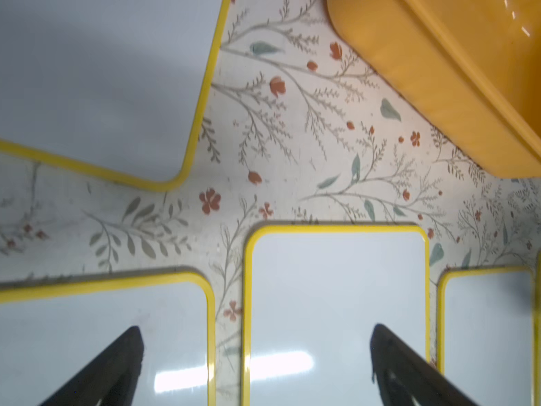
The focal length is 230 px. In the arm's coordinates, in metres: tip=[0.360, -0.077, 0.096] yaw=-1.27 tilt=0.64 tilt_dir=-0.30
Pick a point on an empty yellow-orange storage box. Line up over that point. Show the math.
Empty yellow-orange storage box: pixel (460, 90)
Going straight down, the gripper lands at: (213, 286)
Error right in the image ≈ 0.201 m
Error up in the image ≈ 0.147 m
Image right, in the arm's axes = (cos(yaw), sin(yaw)) = (cos(-1.27), sin(-1.27)) = (0.296, -0.955)
Image up, in the arm's axes = (-sin(yaw), cos(yaw)) = (0.955, 0.296)
Move = error right × image right + error up × image up = 0.201 × (0.296, -0.955) + 0.147 × (0.955, 0.296) = (0.200, -0.148) m
Target = tip + move = (0.360, -0.077) + (0.200, -0.148) = (0.560, -0.225) m
Length of the move = √(0.200² + (-0.148)²) = 0.249 m
Already lined up (within 0.02 m)? 0.249 ≥ 0.02, so no
